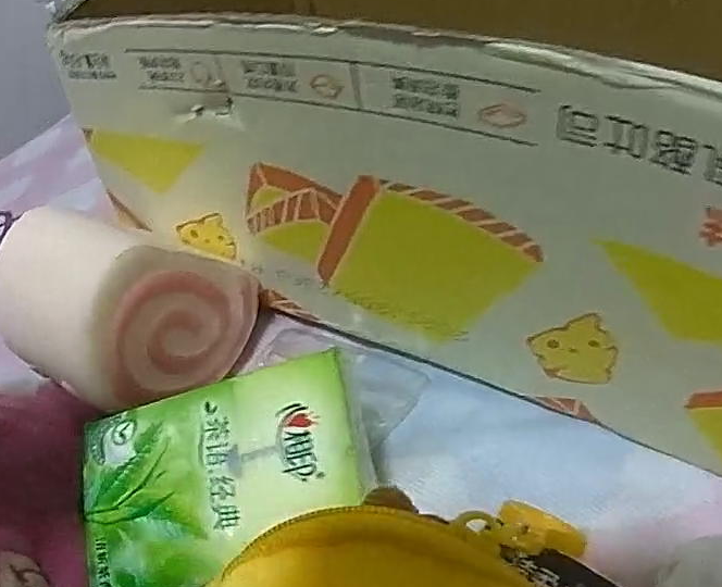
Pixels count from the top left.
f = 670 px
- Is it more than 7.9 cm from the camera to point (x=65, y=477)?
= yep
- Which is farther out, point (x=141, y=563) or point (x=622, y=460)?
= point (x=622, y=460)
- If I'm looking through this camera, how far away is point (x=428, y=188)? Use centimeters. Number only.
= 16.0
